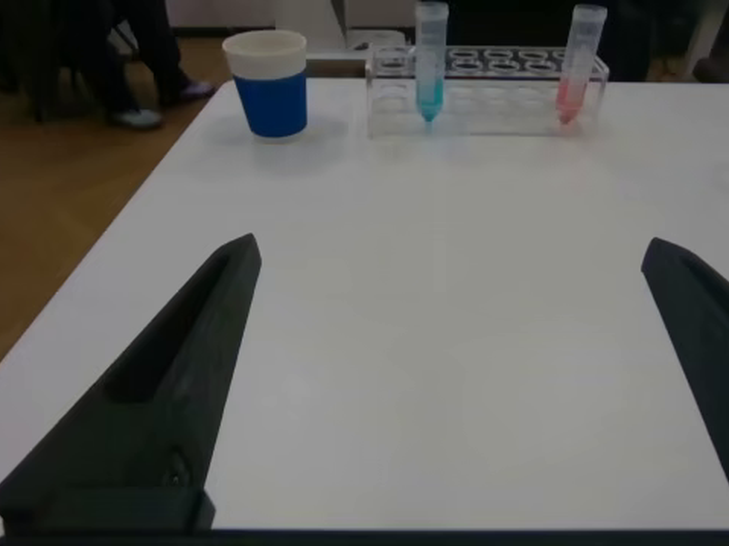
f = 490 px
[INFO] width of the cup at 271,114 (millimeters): 63
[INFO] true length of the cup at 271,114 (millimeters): 105
